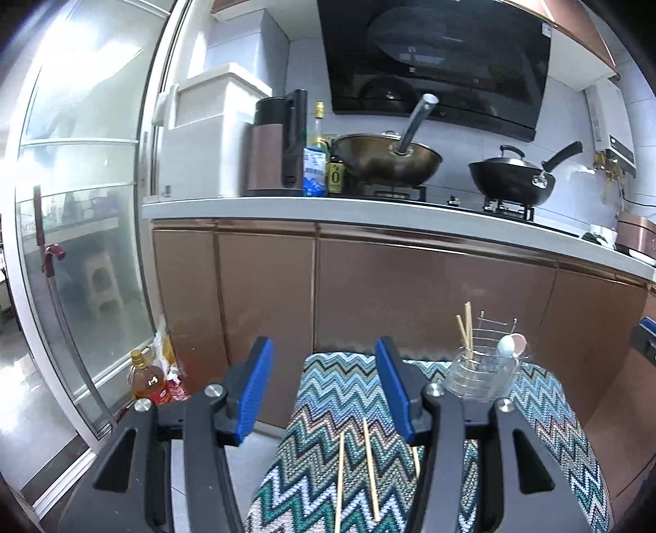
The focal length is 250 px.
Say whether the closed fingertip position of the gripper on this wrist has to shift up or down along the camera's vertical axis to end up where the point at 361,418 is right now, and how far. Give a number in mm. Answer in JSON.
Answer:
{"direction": "down", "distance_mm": 210}

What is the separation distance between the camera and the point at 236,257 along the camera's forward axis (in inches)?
22.81

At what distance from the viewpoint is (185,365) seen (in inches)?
30.61

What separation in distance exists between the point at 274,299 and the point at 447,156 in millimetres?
887

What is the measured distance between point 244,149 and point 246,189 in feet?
0.37

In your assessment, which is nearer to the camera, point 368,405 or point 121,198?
point 368,405

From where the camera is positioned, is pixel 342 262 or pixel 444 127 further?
pixel 444 127

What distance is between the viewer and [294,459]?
29.2 centimetres

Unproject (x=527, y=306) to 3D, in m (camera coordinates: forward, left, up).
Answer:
(0.440, -0.470, -0.071)

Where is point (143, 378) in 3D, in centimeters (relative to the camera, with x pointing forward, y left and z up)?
(64.5, 62.0, -35.1)

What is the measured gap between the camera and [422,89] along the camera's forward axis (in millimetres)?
711

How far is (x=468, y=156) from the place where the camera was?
0.85m

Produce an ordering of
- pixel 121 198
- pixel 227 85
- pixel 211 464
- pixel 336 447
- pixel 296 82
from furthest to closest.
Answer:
pixel 296 82 > pixel 121 198 > pixel 227 85 > pixel 336 447 > pixel 211 464

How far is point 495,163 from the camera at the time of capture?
550 millimetres

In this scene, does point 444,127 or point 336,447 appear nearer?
point 336,447

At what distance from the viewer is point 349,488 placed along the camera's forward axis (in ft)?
0.82

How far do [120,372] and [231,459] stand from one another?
0.53 meters

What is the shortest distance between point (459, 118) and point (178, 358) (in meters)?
1.43

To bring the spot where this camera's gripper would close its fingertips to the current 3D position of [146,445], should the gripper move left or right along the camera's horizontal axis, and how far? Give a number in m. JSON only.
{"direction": "left", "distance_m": 0.051}

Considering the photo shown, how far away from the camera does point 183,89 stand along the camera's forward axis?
491mm

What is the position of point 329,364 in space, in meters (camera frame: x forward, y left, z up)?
(0.521, -0.009, -0.191)

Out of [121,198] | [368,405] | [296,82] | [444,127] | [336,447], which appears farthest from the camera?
[296,82]

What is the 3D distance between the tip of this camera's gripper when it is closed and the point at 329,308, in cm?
43.0

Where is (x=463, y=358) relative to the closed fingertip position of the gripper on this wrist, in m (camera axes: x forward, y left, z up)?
(0.251, -0.246, -0.111)

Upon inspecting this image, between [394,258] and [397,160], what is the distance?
289 millimetres

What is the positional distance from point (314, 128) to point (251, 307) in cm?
62.7

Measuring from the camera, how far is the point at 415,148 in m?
0.55
